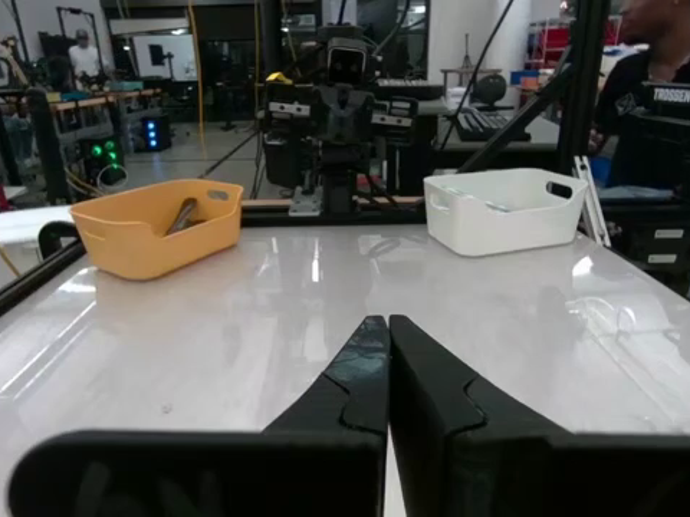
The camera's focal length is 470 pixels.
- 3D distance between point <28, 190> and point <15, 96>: 58.6 centimeters
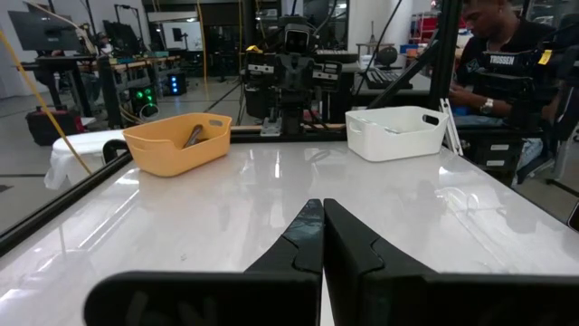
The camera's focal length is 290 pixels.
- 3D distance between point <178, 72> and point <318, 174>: 354.4 centimeters
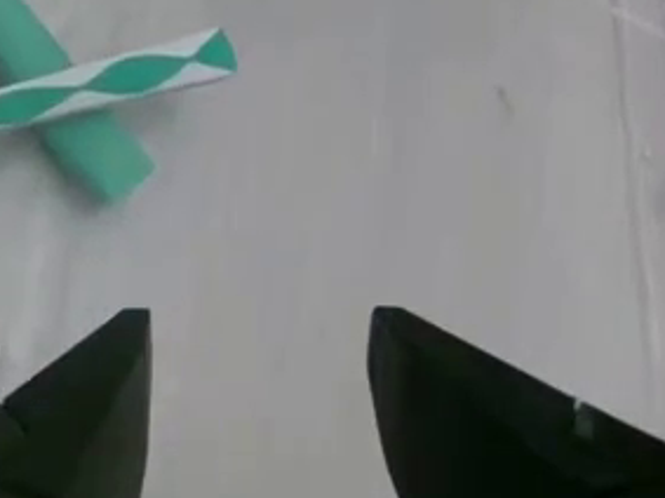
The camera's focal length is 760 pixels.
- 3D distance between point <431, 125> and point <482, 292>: 6.3 centimeters
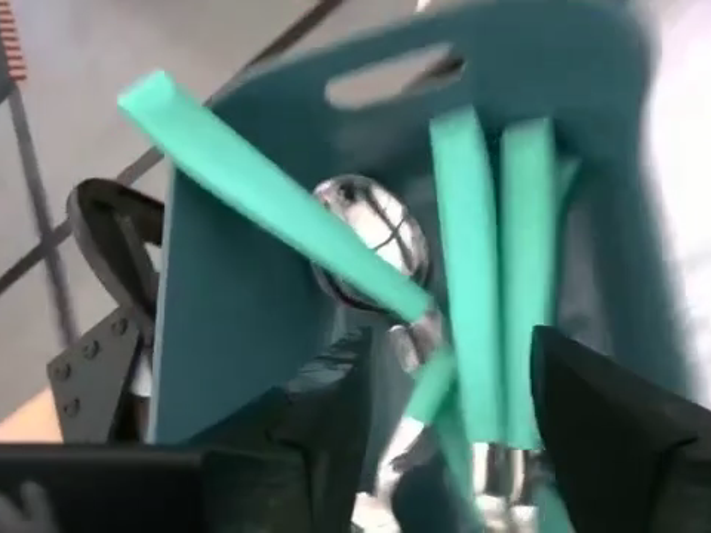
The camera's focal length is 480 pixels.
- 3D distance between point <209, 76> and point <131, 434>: 151.9 centimeters
